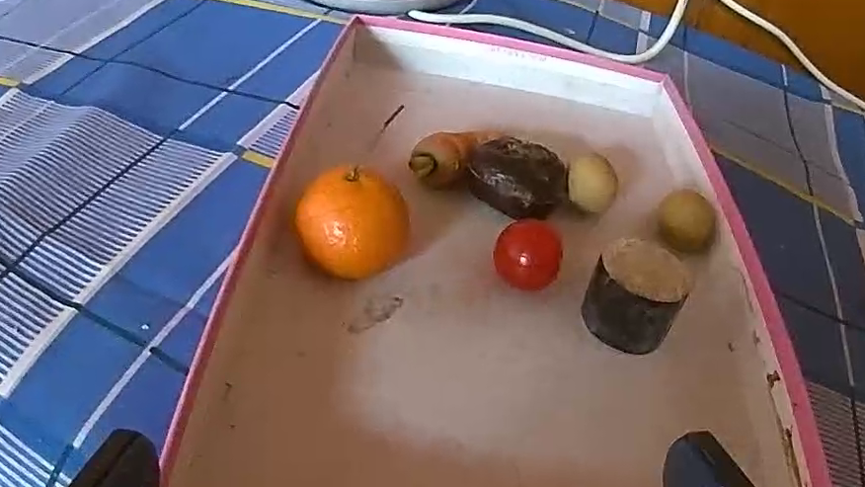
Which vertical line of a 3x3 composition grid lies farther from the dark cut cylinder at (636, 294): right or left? left
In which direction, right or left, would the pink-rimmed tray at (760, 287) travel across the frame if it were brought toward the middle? left
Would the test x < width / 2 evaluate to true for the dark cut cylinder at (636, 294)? no
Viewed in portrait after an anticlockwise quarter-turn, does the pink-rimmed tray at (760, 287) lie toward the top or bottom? top
